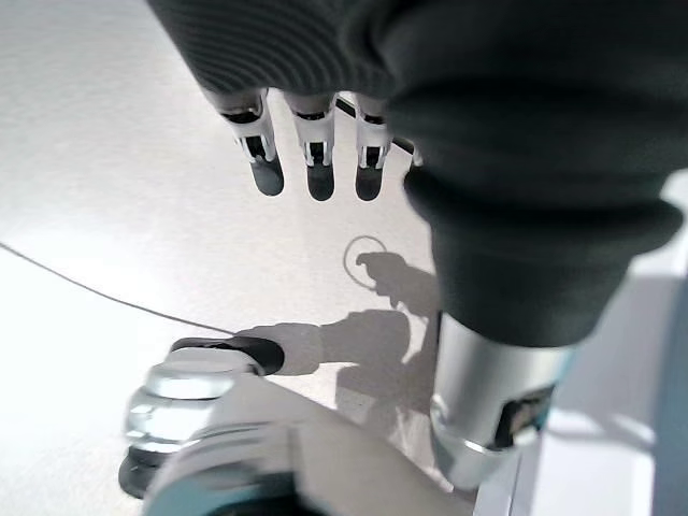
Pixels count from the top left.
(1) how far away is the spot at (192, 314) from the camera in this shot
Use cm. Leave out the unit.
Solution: 59.0
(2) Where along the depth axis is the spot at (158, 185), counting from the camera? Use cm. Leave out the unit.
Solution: 60.4
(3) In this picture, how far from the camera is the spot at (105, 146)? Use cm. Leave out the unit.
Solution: 58.2
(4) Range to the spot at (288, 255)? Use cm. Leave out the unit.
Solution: 66.5
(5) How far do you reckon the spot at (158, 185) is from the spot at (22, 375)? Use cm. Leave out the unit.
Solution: 36.6
